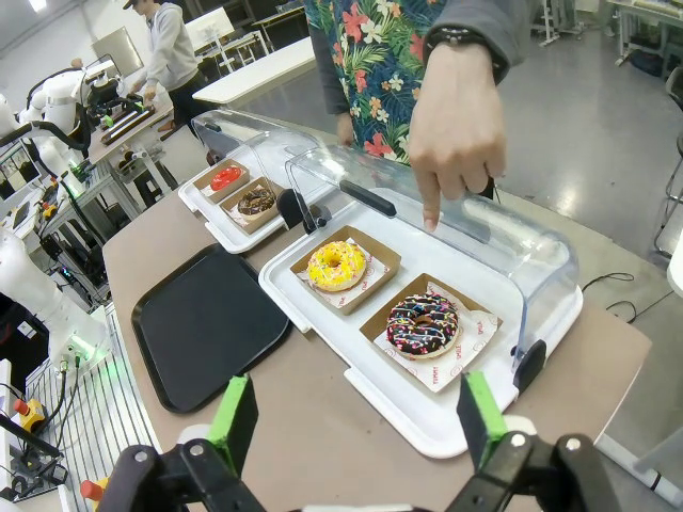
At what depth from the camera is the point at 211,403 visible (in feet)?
1.729

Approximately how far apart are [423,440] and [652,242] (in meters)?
1.715

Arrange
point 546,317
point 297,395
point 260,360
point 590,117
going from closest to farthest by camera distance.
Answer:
point 546,317, point 297,395, point 260,360, point 590,117

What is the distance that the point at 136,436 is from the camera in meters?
0.668

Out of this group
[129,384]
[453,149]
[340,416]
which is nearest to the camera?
[453,149]

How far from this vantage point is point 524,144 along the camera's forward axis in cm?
220.3

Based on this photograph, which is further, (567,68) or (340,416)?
(567,68)

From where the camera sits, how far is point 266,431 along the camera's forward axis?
47.5 centimetres

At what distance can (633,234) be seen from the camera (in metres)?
1.463

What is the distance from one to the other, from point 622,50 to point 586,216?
8.750 feet

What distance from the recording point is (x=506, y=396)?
15.23 inches

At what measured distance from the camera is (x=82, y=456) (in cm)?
65.5

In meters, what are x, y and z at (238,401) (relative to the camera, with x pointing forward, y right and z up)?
(0.120, -0.035, -0.046)

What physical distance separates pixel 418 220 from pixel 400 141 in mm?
407

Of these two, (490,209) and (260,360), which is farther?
(260,360)

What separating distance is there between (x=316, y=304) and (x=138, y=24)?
5.742 m

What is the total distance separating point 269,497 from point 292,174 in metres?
0.487

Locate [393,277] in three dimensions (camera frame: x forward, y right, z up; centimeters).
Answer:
(59.3, 7.9, -2.2)

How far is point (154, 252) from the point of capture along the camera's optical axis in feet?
2.874

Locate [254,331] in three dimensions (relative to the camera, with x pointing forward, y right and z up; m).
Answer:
(0.605, -0.142, -0.109)

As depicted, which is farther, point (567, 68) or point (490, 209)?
point (567, 68)

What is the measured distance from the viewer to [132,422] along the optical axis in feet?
2.278

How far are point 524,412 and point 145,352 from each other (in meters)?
0.629
